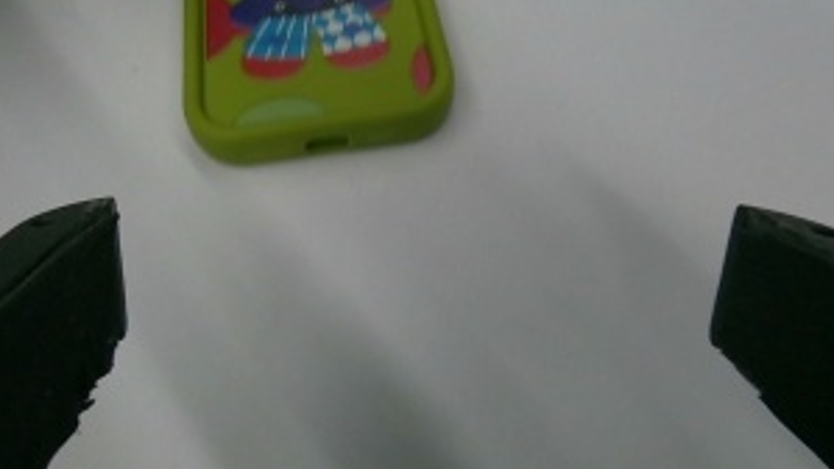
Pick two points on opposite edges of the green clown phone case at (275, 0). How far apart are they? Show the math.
Physical span ≈ 7.6 cm
Opposite edges: (185, 0), (433, 0)
Span in pixels = 433 − 185 = 248 px
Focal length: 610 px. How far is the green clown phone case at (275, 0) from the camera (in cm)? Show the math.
Distance = focal length × physical span / span in pixels = 610 × 7.6 / 248 = 18.7 cm
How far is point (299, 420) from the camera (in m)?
0.138
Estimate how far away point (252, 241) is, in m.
0.160
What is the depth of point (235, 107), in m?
0.167
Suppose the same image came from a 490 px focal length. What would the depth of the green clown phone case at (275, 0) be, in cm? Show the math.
Distance = focal length × physical span / span in pixels = 490 × 7.6 / 248 = 15.0 cm
